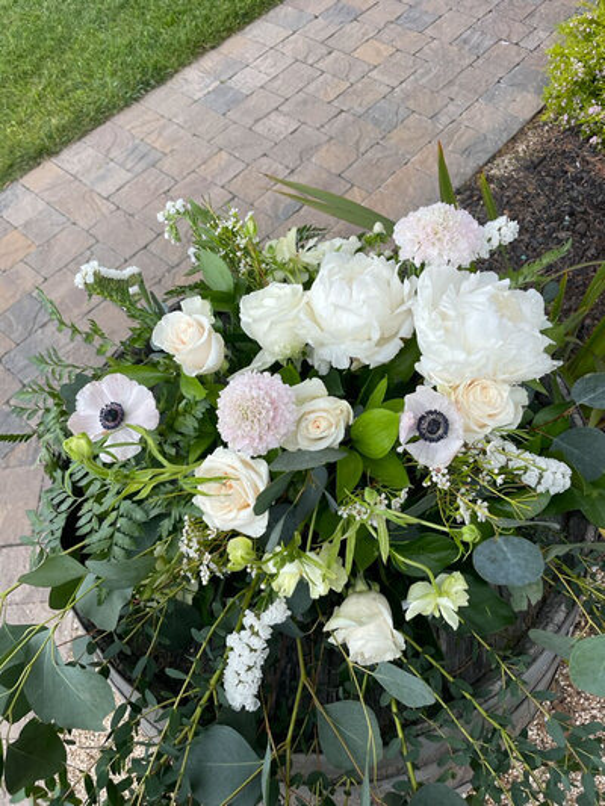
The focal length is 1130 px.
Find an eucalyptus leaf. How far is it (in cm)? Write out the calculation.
Pixel: (350, 735)
Edge pixels: (331, 703), (371, 768)
Apparent span = sqrt((371 - 331)^2 + (768 - 703)^2) = 76 px
Real span: about 6.0 cm
Distance from the camera = focal length * real span / apparent span = 1130 * 6.0 / 76 = 89.2 cm
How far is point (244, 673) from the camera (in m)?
0.87
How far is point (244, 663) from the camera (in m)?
0.87
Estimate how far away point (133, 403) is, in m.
0.89
